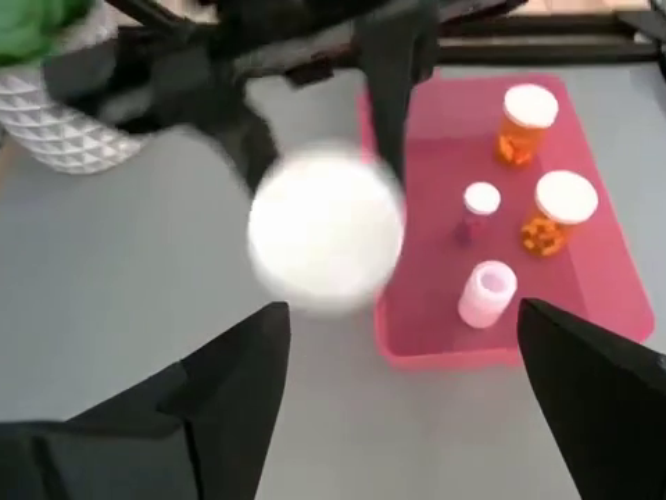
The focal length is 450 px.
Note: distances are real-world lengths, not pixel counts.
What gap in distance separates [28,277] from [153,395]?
42.3 centimetres

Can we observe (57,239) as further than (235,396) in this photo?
Yes

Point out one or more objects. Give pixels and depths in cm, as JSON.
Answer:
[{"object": "pink bin", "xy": [618, 313], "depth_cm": 30.8}]

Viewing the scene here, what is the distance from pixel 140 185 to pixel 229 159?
324 mm

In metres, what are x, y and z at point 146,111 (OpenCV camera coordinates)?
(-0.078, -0.058, 0.196)

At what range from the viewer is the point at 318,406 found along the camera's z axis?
336 millimetres

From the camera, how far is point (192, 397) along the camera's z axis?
66 millimetres

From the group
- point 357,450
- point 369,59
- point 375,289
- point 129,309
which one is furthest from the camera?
point 129,309

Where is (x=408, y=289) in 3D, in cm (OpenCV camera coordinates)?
(6.3, 3.3, 37.2)

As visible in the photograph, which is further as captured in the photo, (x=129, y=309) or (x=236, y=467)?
(x=129, y=309)

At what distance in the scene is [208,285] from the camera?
1.291 feet

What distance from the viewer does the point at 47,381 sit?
0.368m

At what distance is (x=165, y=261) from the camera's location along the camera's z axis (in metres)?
0.409

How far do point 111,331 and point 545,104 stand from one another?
0.407 m

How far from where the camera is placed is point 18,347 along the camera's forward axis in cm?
38.5

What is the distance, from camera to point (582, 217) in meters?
0.315

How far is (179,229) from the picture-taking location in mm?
424

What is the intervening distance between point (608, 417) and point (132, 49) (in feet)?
0.589
